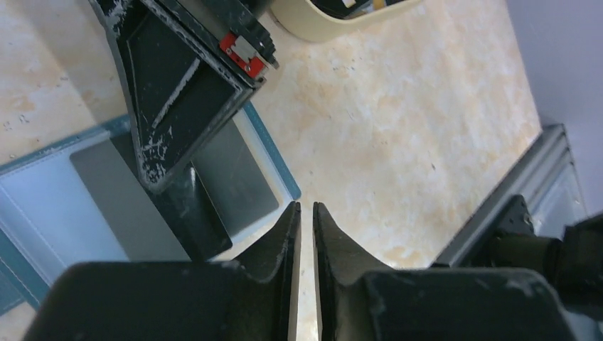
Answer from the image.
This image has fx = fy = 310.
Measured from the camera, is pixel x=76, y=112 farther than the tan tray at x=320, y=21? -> No.
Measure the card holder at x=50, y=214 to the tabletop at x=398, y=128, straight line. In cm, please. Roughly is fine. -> Approximately 28 centimeters.
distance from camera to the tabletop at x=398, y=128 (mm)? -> Roughly 306 millimeters.
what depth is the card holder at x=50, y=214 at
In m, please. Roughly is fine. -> It's about 0.15 meters away.
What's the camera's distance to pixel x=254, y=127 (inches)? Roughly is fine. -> It's 8 inches away.
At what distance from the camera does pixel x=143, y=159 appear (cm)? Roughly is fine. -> 16 centimeters, roughly.
